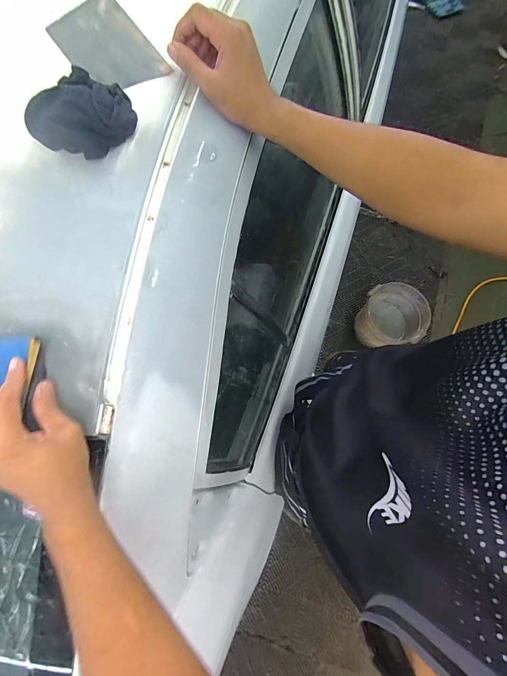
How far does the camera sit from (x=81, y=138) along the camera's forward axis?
0.31 metres

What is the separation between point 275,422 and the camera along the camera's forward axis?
2.366 feet

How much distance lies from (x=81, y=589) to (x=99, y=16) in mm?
611

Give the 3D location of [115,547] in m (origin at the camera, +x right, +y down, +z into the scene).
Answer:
(-0.131, 0.200, 0.281)

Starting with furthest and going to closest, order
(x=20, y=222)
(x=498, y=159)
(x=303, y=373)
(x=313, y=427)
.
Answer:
(x=303, y=373) > (x=313, y=427) > (x=20, y=222) > (x=498, y=159)

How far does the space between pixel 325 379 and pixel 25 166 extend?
531mm

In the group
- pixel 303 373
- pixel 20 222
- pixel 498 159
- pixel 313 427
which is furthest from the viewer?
pixel 303 373

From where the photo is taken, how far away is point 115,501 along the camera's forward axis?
361 millimetres

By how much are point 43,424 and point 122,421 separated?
0.247ft

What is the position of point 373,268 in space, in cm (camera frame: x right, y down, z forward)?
(71.7, -40.7, 177.3)

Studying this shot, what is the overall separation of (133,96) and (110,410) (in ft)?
1.22

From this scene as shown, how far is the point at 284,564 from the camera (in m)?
1.39

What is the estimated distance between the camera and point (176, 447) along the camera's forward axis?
0.40m

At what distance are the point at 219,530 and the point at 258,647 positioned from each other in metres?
1.27

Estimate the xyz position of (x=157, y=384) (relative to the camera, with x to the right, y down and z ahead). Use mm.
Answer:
(-117, 57, 362)

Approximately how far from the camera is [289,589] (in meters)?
1.36

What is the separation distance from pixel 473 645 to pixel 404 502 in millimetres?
95

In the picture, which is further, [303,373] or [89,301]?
[303,373]

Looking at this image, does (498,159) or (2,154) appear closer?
(498,159)

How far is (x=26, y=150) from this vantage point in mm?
341

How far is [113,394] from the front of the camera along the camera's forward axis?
14.03 inches

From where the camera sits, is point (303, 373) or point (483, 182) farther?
point (303, 373)

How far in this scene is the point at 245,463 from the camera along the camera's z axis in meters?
0.59
